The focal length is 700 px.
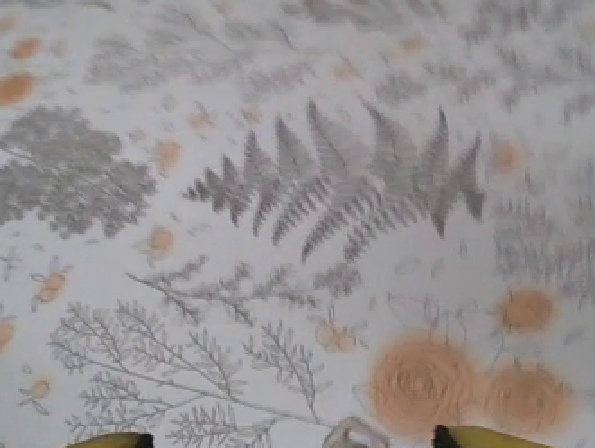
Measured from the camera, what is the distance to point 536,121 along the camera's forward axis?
0.36 metres

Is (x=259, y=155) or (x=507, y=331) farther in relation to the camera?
(x=259, y=155)

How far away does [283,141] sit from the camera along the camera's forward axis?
386 mm

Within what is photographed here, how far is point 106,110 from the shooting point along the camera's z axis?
43.2 cm

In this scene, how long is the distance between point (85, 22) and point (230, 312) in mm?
262

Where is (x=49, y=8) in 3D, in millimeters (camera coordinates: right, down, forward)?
(-182, -158, 503)

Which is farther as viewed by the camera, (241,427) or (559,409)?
(241,427)

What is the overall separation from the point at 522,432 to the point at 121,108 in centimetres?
29.1

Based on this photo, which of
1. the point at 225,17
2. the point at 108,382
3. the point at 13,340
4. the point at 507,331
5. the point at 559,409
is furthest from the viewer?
the point at 225,17

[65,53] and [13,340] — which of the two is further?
[65,53]

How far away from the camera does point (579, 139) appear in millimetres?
344

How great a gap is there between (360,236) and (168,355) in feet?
0.35

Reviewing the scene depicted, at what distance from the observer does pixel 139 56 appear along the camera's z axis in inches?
17.78

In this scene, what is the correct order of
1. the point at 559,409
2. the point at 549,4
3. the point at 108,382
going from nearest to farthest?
the point at 559,409 < the point at 108,382 < the point at 549,4

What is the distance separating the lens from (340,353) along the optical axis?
31.5cm

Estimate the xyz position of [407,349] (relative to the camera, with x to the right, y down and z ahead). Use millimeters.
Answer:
(48, 54, 309)

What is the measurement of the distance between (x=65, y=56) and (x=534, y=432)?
370mm

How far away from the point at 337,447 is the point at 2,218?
0.24 m

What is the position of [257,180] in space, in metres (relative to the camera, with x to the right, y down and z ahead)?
(-0.021, -0.023, 0.376)

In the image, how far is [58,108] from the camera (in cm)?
44.3

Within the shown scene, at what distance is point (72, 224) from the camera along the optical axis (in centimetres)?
39.0

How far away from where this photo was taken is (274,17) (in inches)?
17.41

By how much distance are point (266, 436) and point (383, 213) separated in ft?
0.39
